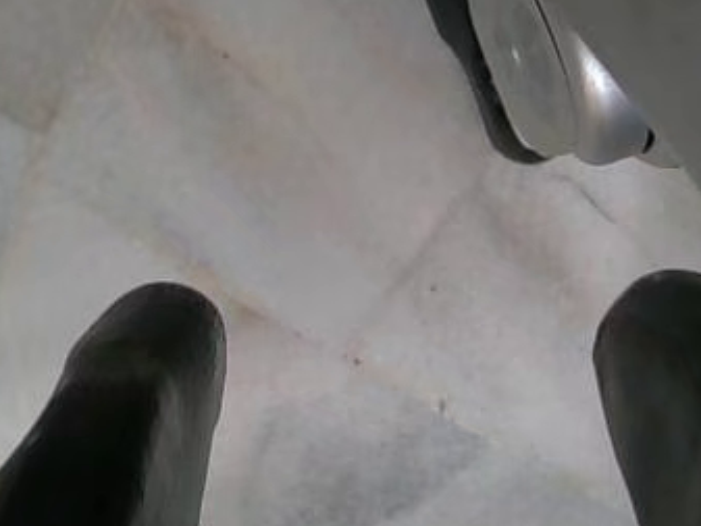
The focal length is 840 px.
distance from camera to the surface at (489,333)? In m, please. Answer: About 0.60 m.
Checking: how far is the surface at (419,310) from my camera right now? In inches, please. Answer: About 24 in.
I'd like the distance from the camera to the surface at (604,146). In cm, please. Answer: About 29 cm.
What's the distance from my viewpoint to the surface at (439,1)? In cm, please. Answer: About 53 cm.
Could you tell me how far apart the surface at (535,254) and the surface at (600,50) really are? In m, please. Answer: About 0.41 m.
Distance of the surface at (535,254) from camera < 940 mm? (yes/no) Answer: Yes.
